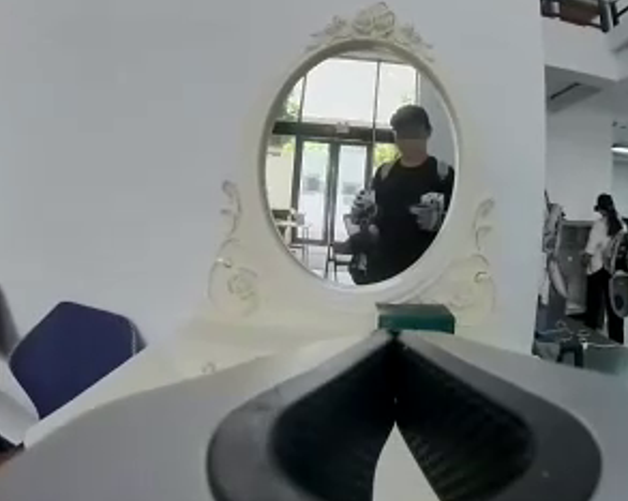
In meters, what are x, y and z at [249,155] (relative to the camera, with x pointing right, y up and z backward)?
(-0.144, 0.202, -0.690)

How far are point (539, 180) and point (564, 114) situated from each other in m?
3.712

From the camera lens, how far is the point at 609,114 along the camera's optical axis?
2.871m

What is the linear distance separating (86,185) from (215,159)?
0.378 m

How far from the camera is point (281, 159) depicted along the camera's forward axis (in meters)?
0.702

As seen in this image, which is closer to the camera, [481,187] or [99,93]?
[481,187]

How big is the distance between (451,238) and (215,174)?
547 mm

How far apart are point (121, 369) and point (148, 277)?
0.729ft

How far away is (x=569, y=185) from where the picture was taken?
10.174ft

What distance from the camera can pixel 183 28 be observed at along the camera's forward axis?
0.684m

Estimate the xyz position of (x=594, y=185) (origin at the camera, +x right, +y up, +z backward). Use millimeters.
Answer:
(3504, 699, -3059)

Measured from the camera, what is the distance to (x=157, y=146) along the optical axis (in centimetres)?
73.5

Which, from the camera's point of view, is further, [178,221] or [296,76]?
[178,221]

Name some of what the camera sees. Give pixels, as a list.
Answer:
- mirror (352, 165)

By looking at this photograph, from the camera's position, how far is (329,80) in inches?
26.17

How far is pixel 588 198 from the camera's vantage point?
10.150 feet

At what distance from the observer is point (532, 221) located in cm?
66.7
